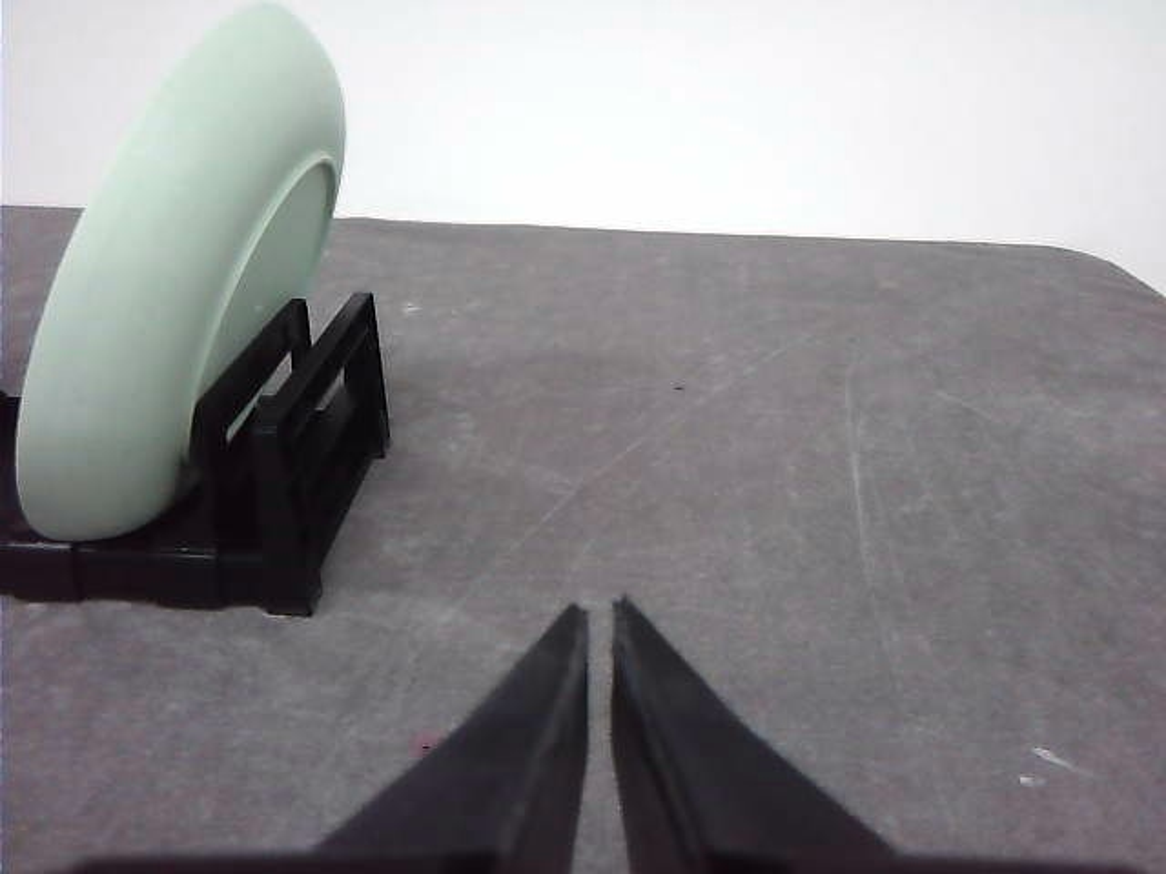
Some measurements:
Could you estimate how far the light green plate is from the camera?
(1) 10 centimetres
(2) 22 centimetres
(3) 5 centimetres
2
